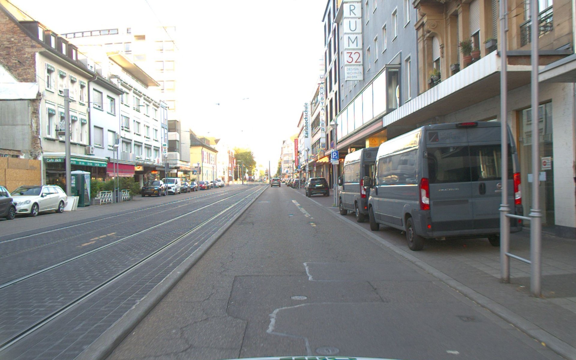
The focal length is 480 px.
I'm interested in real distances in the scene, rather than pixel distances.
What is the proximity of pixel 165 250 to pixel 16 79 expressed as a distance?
98.3ft

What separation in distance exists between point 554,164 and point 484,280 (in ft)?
19.9

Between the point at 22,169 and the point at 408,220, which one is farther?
the point at 22,169

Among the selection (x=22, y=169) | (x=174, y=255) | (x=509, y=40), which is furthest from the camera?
(x=22, y=169)

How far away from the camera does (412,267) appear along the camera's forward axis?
838 centimetres

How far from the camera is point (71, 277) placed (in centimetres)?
729

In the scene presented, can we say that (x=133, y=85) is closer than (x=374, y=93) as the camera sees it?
No

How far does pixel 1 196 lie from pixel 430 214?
63.3 feet

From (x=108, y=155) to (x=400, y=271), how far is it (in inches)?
1728

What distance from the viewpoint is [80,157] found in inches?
1442

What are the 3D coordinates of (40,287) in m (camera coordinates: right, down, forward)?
(-3.42, 1.43, 6.58)

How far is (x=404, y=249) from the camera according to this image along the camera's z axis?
10.4 metres

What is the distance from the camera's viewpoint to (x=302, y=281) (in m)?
7.35

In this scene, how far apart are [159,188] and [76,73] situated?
14798 millimetres

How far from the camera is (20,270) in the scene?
7970 mm

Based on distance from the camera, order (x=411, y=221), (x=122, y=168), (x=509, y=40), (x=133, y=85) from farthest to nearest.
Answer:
1. (x=133, y=85)
2. (x=122, y=168)
3. (x=411, y=221)
4. (x=509, y=40)

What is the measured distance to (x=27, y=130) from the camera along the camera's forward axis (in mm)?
33500

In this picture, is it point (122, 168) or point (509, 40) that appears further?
point (122, 168)

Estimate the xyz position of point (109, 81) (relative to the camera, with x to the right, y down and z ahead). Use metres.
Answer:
(-18.23, -9.04, 48.04)

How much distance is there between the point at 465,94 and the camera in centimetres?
1396

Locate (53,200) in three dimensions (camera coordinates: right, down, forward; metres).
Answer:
(-12.72, 1.18, 25.80)

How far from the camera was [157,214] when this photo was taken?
68.3 ft

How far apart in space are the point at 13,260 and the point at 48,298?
3609mm
